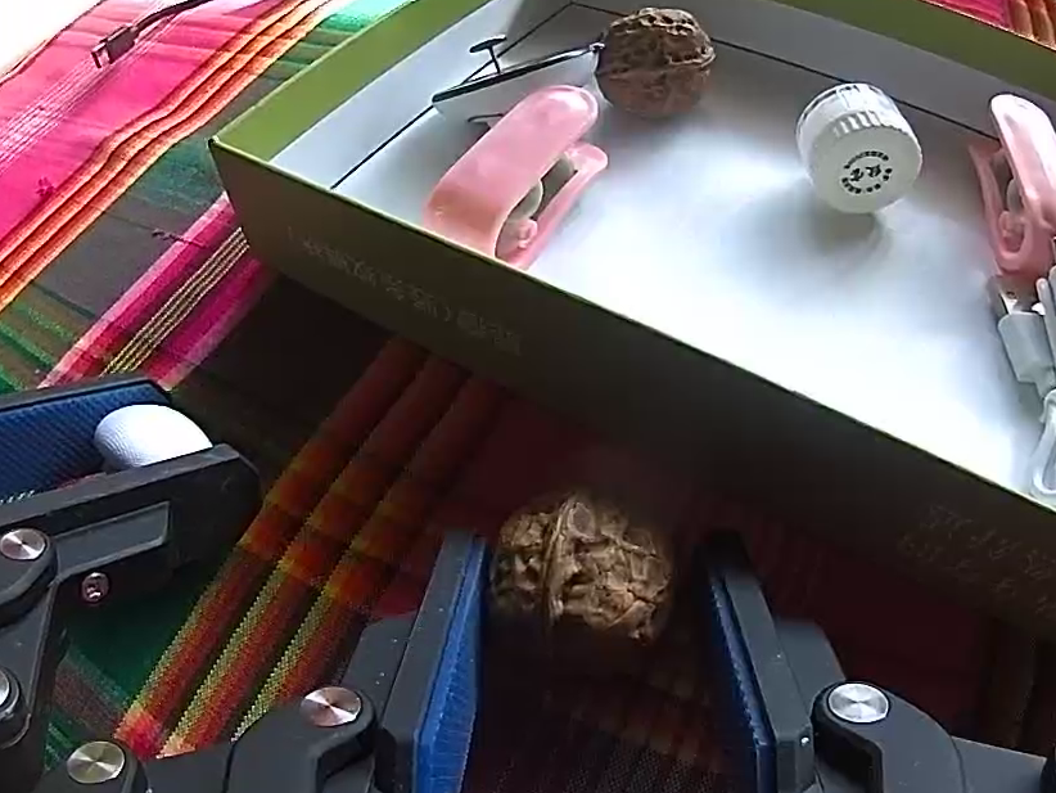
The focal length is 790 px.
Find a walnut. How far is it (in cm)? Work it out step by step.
Location: (655, 54)
Endpoints: (601, 46), (706, 77)
Span in the image = √((706 − 601)² + (77 − 46)²) = 109 px
True span ≈ 2.8 cm
Distance from the camera = focal length × true span / span in the image = 790 × 2.8 / 109 = 20.3 cm
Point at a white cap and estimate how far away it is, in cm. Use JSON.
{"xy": [856, 147], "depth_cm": 16.6}
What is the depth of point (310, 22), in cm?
25.8
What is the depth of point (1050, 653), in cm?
11.3
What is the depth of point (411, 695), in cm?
8.0
